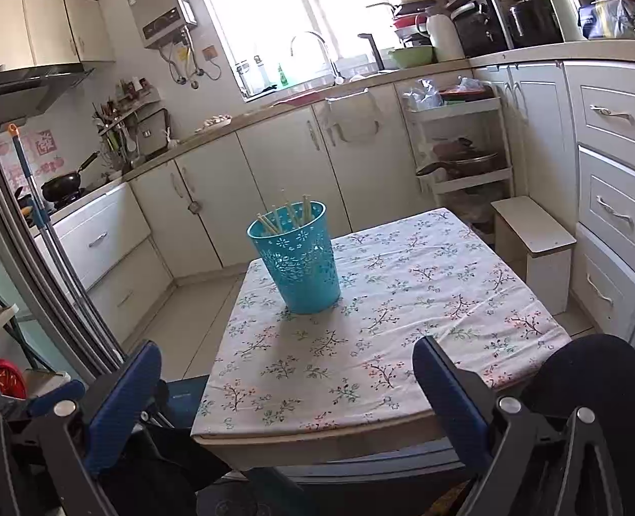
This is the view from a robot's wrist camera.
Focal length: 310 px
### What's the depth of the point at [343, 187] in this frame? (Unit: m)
1.38

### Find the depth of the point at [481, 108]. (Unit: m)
0.91

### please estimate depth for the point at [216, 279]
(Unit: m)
1.74

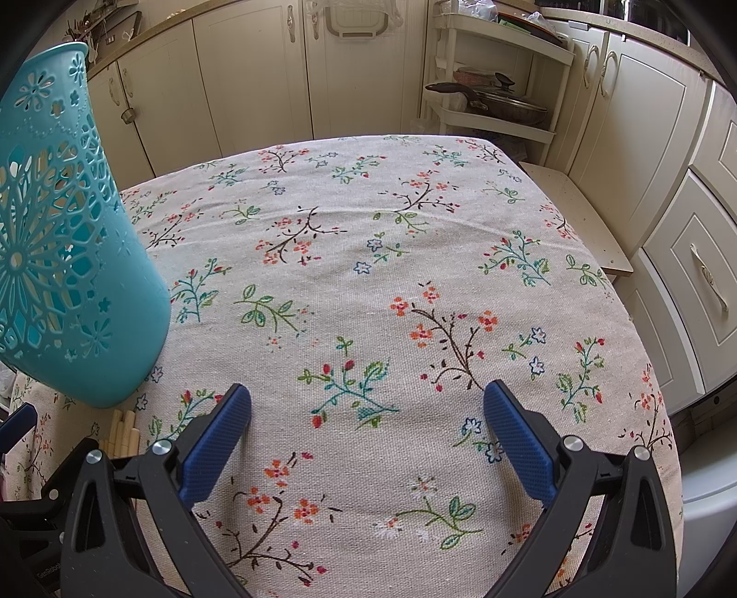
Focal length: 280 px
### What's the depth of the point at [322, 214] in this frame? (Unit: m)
0.18

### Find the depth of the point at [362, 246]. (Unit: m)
0.16

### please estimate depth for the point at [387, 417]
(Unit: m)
0.11

